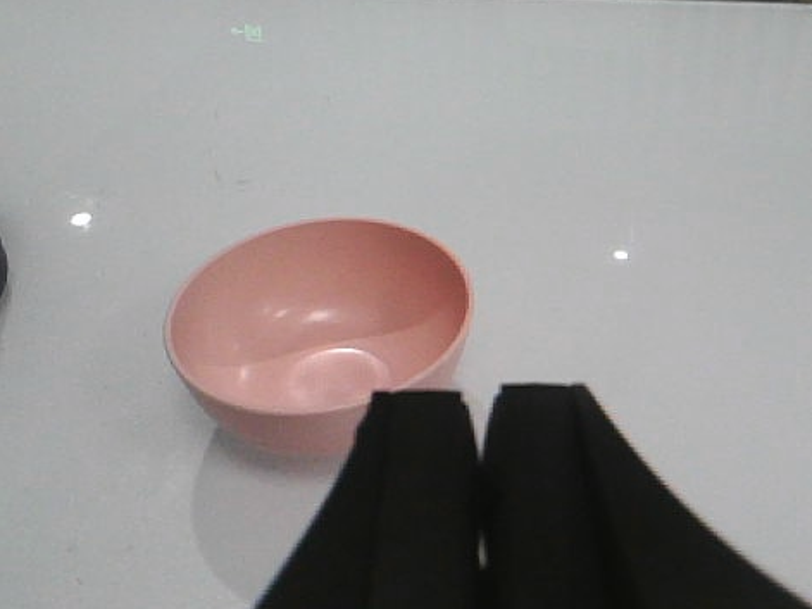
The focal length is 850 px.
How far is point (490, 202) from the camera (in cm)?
55.1
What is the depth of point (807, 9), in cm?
82.8
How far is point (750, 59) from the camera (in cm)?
73.2
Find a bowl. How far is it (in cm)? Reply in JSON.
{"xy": [318, 316], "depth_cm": 42.6}
